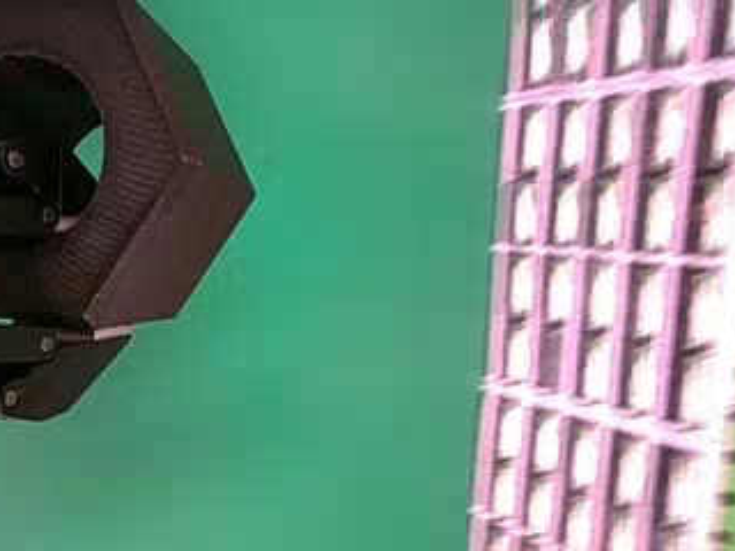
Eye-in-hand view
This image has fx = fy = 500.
<question>Is the spot at pixel <694, 154> or the spot at pixel <481, 458> the nearer one?</question>
<answer>the spot at pixel <694, 154></answer>
<question>How far does the spot at pixel <361, 132> sit from the spot at pixel <382, 520>? Round it.</question>
<answer>about 39 centimetres</answer>
<question>Please give distance of the spot at pixel <694, 154> from the spot at pixel <481, 458>. Round it.</question>
<answer>about 40 centimetres</answer>
<question>Can you see whether the spot at pixel <678, 189> or the spot at pixel <492, 492> is farther from the camera?</question>
<answer>the spot at pixel <492, 492></answer>
<question>Does the spot at pixel <648, 207> sit beyond the 100 centimetres mark from the camera?</question>
<answer>nope</answer>
<question>Find the depth of the spot at pixel <361, 132>. Round it.</question>
<answer>about 41 centimetres</answer>
<question>Tell me the distance from the camera to the spot at pixel <382, 520>. Round it.</question>
<answer>about 51 centimetres</answer>
<question>Please estimate how far the spot at pixel <678, 189> lies from the spot at pixel <648, 207>. Round it.</question>
<answer>about 3 centimetres</answer>
